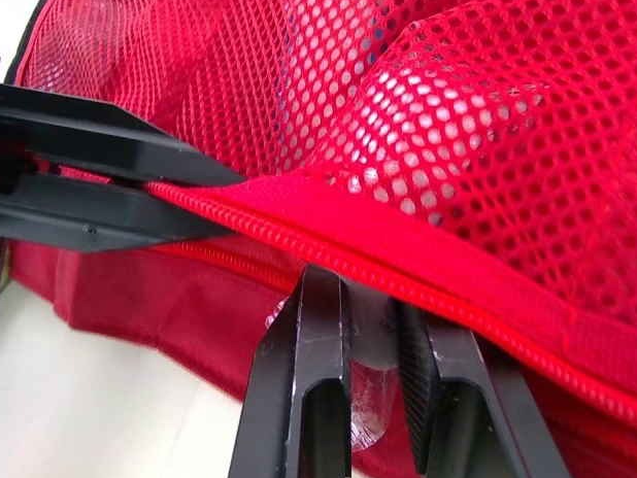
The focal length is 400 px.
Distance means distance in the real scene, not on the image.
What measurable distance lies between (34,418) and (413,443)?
0.647ft

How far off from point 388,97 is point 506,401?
0.223 ft

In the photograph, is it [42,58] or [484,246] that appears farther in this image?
[42,58]

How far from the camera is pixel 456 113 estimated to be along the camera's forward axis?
0.281 ft

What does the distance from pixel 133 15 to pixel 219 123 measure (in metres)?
0.087

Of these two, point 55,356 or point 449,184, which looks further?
point 55,356

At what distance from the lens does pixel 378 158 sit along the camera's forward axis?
0.281ft

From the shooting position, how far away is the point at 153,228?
3.62 inches

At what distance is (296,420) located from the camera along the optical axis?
5.6cm

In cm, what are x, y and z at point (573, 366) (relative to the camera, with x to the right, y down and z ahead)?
(4.1, 2.1, 6.4)

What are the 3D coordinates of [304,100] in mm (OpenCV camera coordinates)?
(-4, -42, 123)

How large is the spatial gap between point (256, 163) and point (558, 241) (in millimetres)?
89

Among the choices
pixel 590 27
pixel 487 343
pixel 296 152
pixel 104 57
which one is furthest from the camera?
pixel 104 57

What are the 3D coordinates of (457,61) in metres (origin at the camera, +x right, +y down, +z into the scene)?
(0.032, -0.041, 0.093)

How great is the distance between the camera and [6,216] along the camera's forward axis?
9.4 centimetres

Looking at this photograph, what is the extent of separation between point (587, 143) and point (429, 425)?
0.065 m

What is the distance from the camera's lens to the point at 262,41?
0.457 feet

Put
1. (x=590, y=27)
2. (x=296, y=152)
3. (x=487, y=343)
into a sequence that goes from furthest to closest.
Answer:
1. (x=296, y=152)
2. (x=590, y=27)
3. (x=487, y=343)

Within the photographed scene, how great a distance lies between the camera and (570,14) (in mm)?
90

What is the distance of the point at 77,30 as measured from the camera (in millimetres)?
195

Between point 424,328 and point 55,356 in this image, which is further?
point 55,356

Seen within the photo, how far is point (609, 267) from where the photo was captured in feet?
0.241
